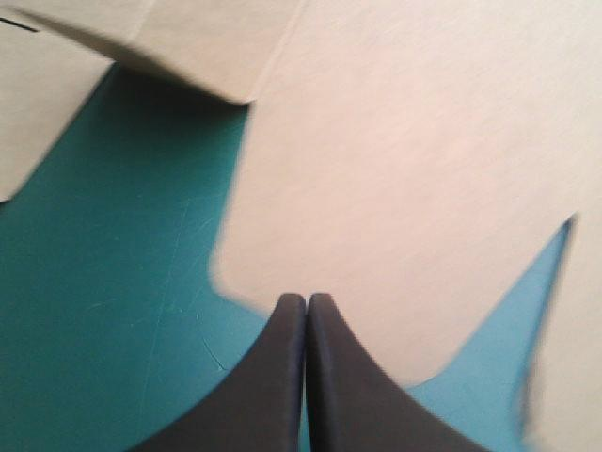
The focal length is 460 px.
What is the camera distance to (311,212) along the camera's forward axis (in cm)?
24.1

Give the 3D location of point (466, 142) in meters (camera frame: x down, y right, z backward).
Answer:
(-0.033, 0.090, -0.252)

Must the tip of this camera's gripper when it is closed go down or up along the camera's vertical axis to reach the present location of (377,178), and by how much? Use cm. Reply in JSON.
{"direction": "up", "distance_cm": 4.6}

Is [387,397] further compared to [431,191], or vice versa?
[431,191]

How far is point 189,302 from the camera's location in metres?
0.23

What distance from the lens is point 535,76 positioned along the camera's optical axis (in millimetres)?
264

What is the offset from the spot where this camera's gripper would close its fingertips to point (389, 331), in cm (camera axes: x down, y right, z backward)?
(2.7, 4.0, -9.2)

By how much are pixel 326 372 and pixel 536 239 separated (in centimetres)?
18.3

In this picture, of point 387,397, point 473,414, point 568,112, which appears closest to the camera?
point 387,397

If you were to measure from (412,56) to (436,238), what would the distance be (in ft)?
0.37

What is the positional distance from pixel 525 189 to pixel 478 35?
0.337ft

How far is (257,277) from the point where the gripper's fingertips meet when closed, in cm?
10.9

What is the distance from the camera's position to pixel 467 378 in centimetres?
20.5

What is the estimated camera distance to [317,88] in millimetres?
271

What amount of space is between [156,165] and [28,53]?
12.3 centimetres

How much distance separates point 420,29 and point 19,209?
0.824 ft

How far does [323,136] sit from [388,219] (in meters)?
0.06

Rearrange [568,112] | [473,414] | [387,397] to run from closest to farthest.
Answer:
[387,397] → [473,414] → [568,112]

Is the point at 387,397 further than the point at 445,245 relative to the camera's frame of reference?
No

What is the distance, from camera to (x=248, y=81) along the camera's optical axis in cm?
27.3

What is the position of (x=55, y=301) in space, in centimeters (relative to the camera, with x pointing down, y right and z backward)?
(4.8, -12.1, -23.2)

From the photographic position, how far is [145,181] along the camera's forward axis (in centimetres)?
25.5

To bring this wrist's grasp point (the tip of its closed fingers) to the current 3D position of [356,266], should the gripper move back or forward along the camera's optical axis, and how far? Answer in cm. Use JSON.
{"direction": "forward", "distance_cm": 10.6}

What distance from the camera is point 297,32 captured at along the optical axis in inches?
11.36

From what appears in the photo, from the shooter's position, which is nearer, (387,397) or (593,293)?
(387,397)

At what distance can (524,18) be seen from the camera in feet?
0.92

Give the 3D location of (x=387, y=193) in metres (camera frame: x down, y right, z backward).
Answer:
(-0.006, 0.046, -0.243)
